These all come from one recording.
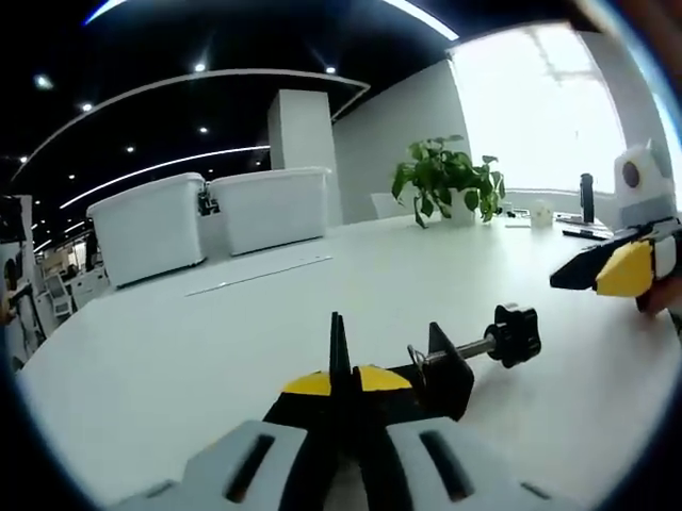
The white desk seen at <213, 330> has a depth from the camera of 200 millimetres.
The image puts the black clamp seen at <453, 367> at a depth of 83 millimetres.
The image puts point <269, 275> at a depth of 386 millimetres.
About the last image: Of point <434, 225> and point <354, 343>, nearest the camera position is point <354, 343>.
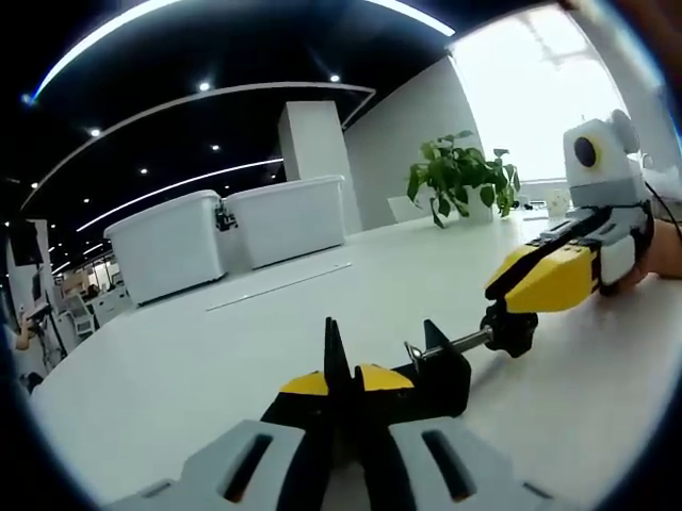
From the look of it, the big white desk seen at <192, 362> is 171 millimetres from the camera.
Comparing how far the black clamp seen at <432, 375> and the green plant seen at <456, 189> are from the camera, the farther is the green plant.
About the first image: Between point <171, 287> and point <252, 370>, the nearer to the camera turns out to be point <252, 370>.
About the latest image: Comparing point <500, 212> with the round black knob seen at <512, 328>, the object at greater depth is point <500, 212>.
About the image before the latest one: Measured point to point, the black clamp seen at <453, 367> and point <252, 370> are 133 millimetres apart.
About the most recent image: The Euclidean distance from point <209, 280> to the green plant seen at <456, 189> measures 834 millimetres.
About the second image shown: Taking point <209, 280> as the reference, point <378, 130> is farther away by 2689 millimetres.
